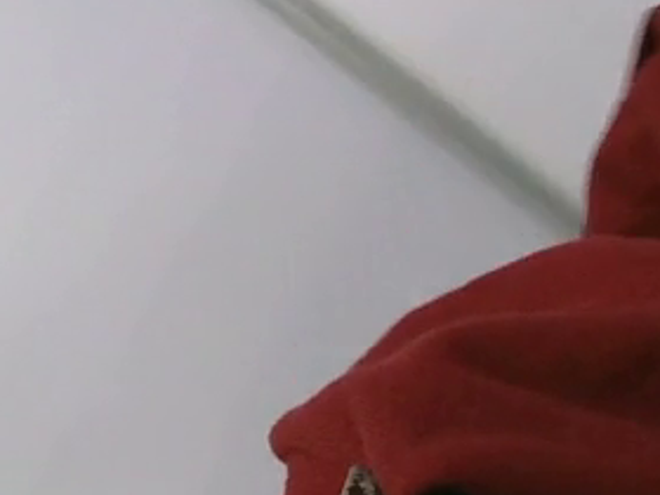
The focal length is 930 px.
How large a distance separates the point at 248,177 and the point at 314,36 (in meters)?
0.168

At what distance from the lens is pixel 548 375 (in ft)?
0.503

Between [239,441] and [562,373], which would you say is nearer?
[562,373]

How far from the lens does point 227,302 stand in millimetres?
943

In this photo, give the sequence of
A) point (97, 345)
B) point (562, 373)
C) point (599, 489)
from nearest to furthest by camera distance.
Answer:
point (599, 489)
point (562, 373)
point (97, 345)

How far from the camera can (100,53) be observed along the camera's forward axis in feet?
3.074

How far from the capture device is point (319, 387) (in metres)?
0.959

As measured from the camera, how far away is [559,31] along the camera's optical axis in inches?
33.38

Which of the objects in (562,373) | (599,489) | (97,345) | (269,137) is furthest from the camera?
(269,137)

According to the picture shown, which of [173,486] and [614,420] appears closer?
[614,420]

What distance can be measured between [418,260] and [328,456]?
2.837 feet

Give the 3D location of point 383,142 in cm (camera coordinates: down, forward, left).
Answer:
(-11.1, 101.9, -5.9)

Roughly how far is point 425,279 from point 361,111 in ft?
0.630

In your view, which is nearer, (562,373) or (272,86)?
(562,373)

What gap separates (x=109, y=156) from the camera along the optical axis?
36.51 inches

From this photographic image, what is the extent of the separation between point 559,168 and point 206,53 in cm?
40.5

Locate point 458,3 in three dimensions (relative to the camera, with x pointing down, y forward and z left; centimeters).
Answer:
(-22.7, 88.8, -12.2)

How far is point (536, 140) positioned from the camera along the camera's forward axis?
1.025 meters

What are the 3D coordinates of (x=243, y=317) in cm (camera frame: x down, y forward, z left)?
(7.2, 94.6, 8.6)

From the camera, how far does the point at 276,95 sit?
0.988 m

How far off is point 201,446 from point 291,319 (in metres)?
0.158

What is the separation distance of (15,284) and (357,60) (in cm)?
41.5

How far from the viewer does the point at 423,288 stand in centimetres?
101.2
